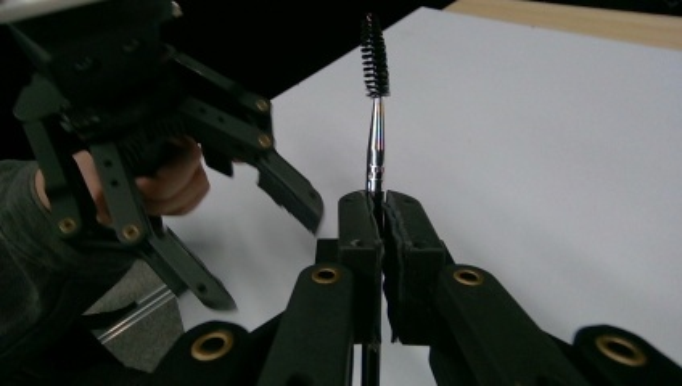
So how far is the spot at pixel (499, 245) from the spot at pixel (616, 163)?
1) 0.435 m
2) 0.851 m
3) 0.114 m
4) 0.223 m
3)
Nearer to camera: the spot at pixel (499, 245), or the spot at pixel (499, 121)?
1) the spot at pixel (499, 245)
2) the spot at pixel (499, 121)
1)
Compute the depth of the spot at pixel (163, 58) in camera coordinates.
1) 0.087 m
2) 0.175 m
2)
what depth is the spot at pixel (299, 251) at
1) 0.191 m
2) 0.306 m
2)
how far away is the spot at pixel (542, 205) from the camera in this shot
1) 0.472 m
2) 0.857 m
3) 0.143 m
4) 0.260 m
4)
Between the spot at pixel (542, 205) and the spot at pixel (499, 121), what's the distance?
1) 0.230 m
2) 0.108 m
3) 1.039 m
4) 0.488 m
2)
How far does the spot at pixel (147, 229) sit from the spot at pixel (163, 58)?
1) 0.147 m
2) 0.054 m
3) 0.242 m
4) 0.089 m
4)
How far into the scene is the spot at pixel (616, 163), counting from the camera?
1) 0.447 m
2) 0.263 m
2)
